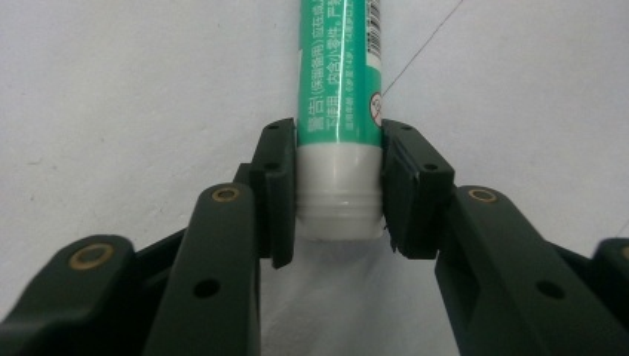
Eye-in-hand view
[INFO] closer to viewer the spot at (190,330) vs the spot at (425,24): The spot at (190,330).
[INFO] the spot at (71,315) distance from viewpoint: 0.05 m.
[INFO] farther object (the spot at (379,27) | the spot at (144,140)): The spot at (144,140).
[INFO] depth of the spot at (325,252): 0.11 m.
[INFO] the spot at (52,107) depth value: 0.11 m.
